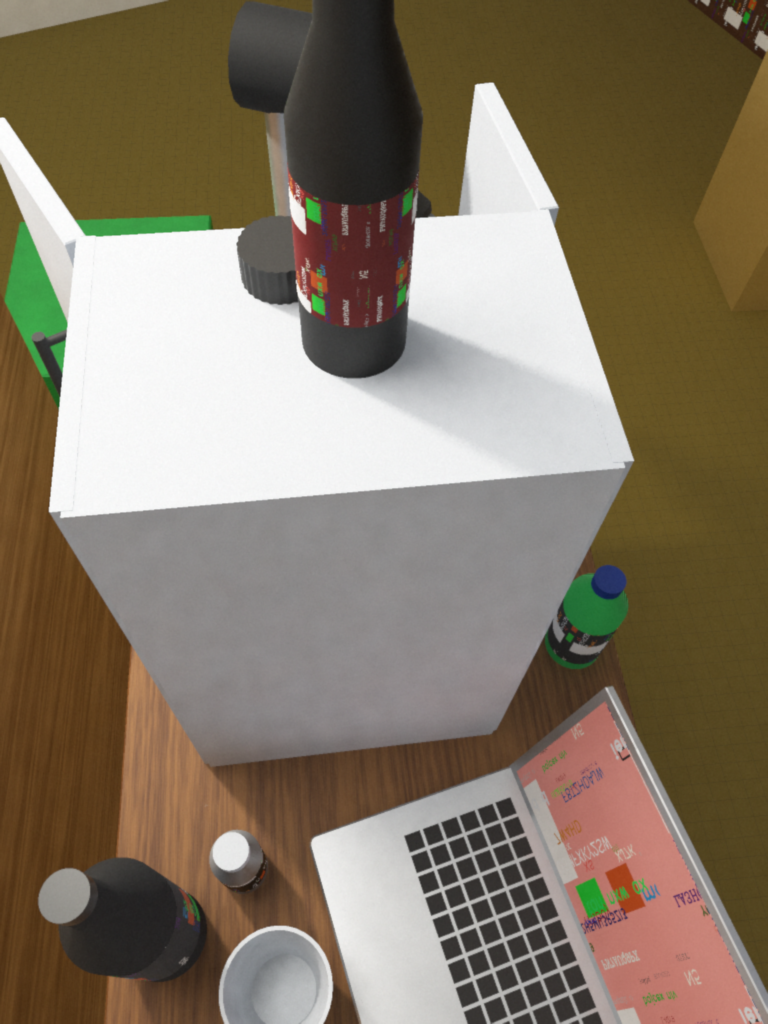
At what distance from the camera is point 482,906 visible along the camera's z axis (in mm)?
752

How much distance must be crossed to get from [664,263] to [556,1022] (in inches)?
87.65

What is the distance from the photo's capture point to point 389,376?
0.46m

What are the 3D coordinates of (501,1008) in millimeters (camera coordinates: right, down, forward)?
(102, 432, 711)

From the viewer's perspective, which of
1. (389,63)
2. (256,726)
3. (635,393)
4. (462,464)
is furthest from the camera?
(635,393)

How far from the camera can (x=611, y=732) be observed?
669 millimetres

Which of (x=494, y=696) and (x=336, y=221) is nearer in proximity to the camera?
(x=336, y=221)

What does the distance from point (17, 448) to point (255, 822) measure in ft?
1.96

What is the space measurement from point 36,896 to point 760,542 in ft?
5.53

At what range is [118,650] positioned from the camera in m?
1.52

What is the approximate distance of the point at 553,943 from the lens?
738 millimetres

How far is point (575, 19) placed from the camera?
124.00 inches

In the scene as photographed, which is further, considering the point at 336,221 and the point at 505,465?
the point at 505,465

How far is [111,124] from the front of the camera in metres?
2.72

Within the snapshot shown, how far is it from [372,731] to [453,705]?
0.09 meters

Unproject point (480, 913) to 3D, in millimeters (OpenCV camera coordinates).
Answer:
(88, 368, 749)

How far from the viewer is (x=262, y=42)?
1.949 feet
